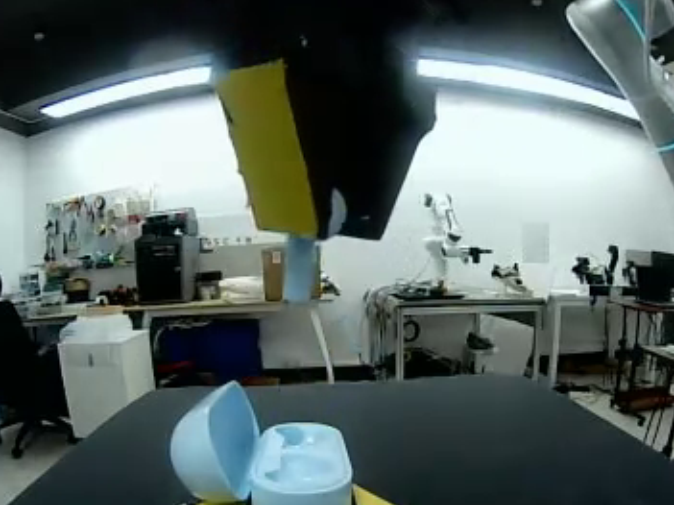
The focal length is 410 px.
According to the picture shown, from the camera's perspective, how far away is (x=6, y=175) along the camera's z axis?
111.24 inches

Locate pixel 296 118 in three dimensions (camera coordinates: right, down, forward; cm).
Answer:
(-0.7, -2.6, 7.4)

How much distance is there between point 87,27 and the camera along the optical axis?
8.419 feet

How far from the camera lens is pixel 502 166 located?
3.196m

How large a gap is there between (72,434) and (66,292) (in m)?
1.419

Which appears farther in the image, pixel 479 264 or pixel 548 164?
pixel 548 164

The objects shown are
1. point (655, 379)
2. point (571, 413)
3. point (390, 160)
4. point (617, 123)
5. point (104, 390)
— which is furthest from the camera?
point (617, 123)

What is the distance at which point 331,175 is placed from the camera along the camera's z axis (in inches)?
3.31

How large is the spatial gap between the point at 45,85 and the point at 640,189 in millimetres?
5578

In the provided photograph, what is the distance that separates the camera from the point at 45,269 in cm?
296.1

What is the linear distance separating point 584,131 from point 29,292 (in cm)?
528.3

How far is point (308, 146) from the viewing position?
0.078 meters

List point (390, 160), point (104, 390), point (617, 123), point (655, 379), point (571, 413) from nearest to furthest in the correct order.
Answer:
point (390, 160) → point (571, 413) → point (104, 390) → point (655, 379) → point (617, 123)

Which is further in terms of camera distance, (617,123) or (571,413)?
(617,123)

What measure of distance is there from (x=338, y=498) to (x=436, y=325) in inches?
123.90

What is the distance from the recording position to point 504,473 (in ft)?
1.089

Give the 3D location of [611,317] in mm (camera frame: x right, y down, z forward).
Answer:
(2481, 442, 3019)

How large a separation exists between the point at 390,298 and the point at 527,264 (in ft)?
3.503

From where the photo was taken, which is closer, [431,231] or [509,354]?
[509,354]

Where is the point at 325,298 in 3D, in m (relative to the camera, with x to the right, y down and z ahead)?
(-0.073, 0.291, 2.556)

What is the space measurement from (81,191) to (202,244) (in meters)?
1.340

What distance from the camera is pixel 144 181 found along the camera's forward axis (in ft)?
10.190

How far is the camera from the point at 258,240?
10.038 feet
